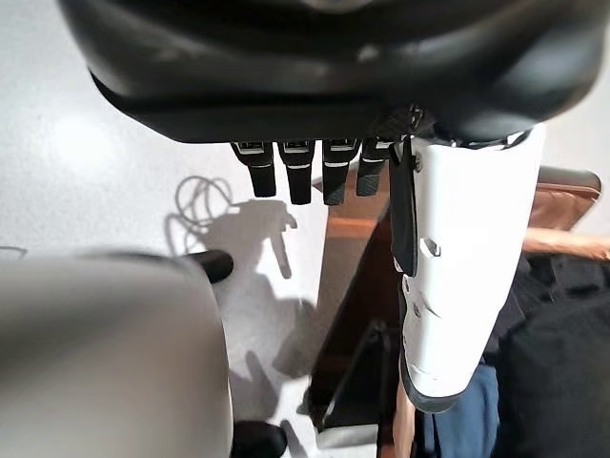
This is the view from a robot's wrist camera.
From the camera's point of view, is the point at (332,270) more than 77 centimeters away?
no
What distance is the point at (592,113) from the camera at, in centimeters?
Estimated at 82 centimeters.
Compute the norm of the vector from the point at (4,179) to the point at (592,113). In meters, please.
Around 1.31 meters.
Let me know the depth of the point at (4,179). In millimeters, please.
It's 494 millimeters away.
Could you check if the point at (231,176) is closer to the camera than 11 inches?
no
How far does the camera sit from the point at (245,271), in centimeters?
57 centimeters or so.
